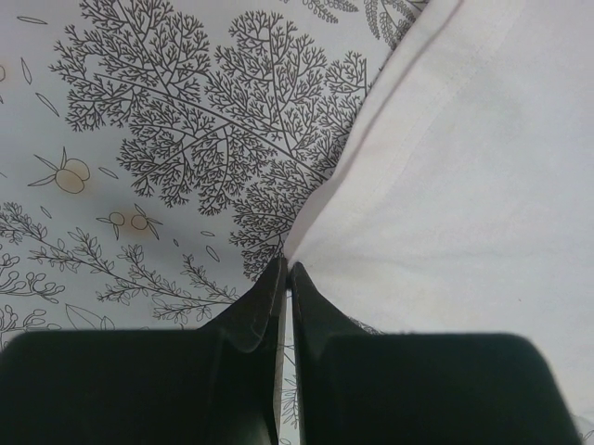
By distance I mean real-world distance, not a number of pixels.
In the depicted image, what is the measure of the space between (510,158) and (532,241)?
0.143 feet

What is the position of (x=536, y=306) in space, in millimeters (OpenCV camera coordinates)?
(123, 40, 179)

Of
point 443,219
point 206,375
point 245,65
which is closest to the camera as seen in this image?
point 206,375

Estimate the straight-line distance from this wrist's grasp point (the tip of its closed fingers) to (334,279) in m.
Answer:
0.025

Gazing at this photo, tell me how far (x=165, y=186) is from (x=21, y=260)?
73 millimetres

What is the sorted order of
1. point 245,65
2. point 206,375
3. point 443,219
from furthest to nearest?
point 443,219 → point 245,65 → point 206,375

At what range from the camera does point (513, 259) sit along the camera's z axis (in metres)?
0.166

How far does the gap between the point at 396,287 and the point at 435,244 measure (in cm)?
2.7

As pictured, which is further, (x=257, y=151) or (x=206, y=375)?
(x=257, y=151)

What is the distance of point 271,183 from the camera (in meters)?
0.148

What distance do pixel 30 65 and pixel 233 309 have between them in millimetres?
114

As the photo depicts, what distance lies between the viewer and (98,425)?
0.029 m

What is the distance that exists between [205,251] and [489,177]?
123 millimetres

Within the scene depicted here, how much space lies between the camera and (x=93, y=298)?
0.164 metres

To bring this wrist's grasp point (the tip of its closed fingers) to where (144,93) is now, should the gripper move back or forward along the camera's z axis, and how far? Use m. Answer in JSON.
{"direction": "back", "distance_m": 0.018}

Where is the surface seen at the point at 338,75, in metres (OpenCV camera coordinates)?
(0.018, -0.055, 0.133)

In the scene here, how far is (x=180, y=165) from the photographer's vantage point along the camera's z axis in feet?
0.468

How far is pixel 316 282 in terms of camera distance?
6.32 inches

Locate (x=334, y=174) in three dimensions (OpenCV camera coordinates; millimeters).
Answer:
(18, -20, 144)

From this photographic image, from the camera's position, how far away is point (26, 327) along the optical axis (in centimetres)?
16.8

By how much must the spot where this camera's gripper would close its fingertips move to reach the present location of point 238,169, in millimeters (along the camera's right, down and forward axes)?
(-19, -41, -4)

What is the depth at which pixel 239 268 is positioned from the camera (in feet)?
0.534

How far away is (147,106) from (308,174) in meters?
0.066

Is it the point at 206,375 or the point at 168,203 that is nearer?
the point at 206,375

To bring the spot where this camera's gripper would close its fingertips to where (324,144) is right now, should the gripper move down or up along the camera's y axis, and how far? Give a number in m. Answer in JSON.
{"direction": "up", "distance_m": 0.050}

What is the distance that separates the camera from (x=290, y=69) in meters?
0.131

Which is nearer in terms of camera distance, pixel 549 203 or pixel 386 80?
pixel 386 80
